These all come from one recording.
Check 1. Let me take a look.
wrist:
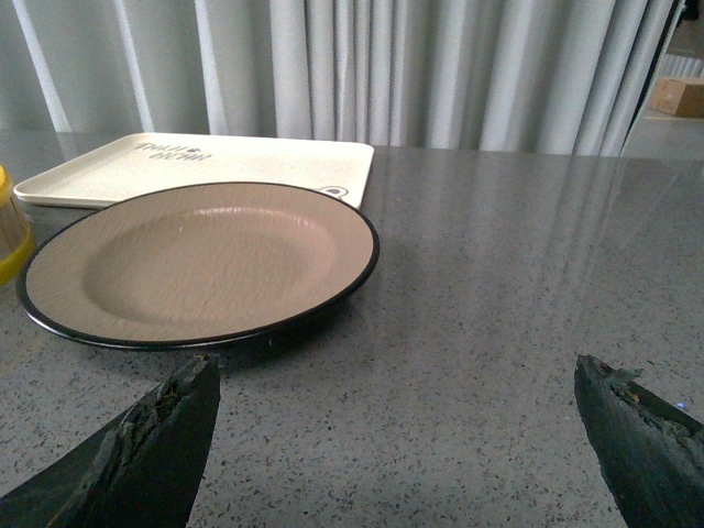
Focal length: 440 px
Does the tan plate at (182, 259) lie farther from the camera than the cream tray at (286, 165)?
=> nope
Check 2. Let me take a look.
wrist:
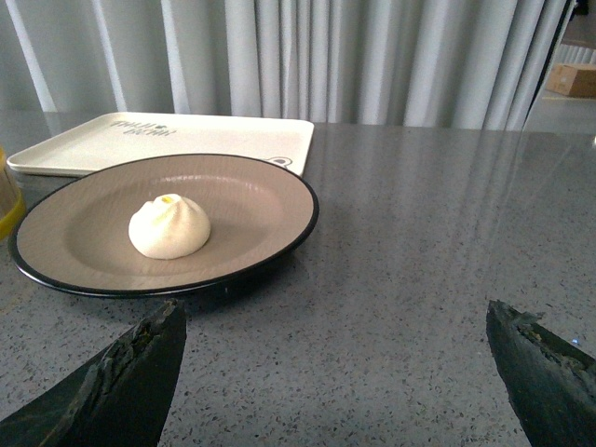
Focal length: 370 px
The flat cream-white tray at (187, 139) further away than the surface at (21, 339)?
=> yep
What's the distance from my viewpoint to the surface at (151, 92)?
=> 72.4cm
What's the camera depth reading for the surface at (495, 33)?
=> 60.4cm
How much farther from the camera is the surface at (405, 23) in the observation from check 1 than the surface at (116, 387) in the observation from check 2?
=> 54.2cm
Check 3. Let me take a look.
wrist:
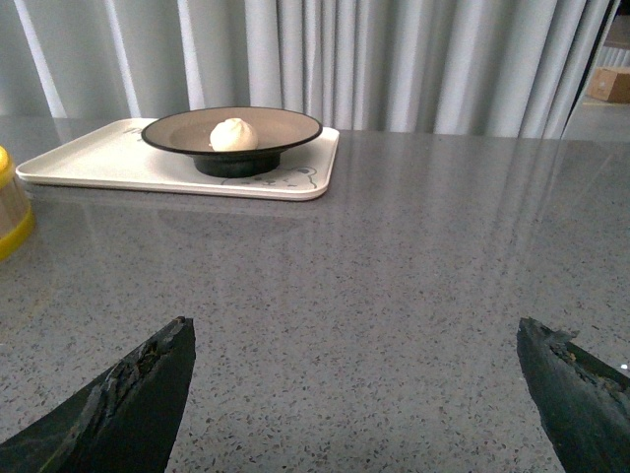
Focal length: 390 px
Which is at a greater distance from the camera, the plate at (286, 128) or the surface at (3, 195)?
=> the plate at (286, 128)
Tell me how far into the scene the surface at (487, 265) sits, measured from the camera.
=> 33.0cm
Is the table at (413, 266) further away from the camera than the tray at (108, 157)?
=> nope
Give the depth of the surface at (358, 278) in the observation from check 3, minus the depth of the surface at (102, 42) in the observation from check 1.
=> -38.4cm
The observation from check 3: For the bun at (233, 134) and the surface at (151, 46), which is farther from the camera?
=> the surface at (151, 46)
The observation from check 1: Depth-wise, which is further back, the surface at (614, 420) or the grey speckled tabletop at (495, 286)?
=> the grey speckled tabletop at (495, 286)
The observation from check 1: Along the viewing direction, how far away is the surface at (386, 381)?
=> 25.3cm
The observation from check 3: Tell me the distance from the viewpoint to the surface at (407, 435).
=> 19.5cm
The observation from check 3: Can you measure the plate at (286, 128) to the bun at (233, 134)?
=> 11.2cm
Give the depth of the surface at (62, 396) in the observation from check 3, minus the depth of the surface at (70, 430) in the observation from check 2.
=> 15.4cm
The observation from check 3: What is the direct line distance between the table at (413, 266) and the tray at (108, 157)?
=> 45.8cm
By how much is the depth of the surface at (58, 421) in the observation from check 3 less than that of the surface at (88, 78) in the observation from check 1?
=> 65.3cm
